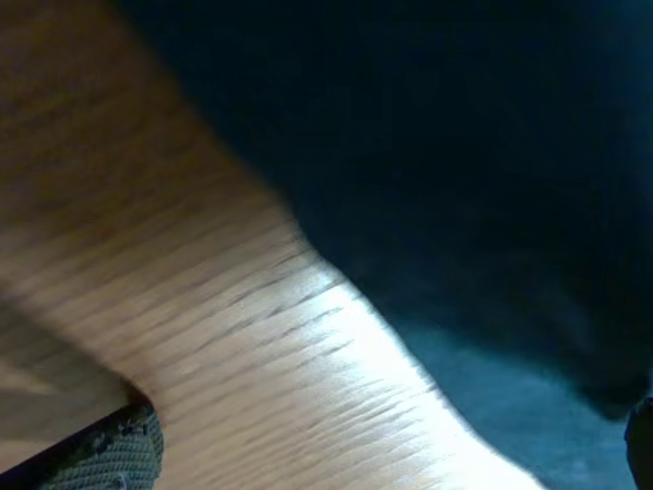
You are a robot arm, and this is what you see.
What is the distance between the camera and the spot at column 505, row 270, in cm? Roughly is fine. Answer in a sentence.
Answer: From the lens, the spot at column 505, row 270 is about 9 centimetres away.
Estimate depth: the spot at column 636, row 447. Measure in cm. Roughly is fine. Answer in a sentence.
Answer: From the lens, the spot at column 636, row 447 is about 8 centimetres away.
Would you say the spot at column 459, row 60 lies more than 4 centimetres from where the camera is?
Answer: Yes.
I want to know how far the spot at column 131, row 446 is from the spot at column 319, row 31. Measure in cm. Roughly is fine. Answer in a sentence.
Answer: The vector from the spot at column 131, row 446 to the spot at column 319, row 31 has a length of 7 centimetres.
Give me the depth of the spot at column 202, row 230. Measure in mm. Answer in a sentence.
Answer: The range from the camera to the spot at column 202, row 230 is 83 millimetres.
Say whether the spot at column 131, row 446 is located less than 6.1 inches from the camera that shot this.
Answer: Yes.
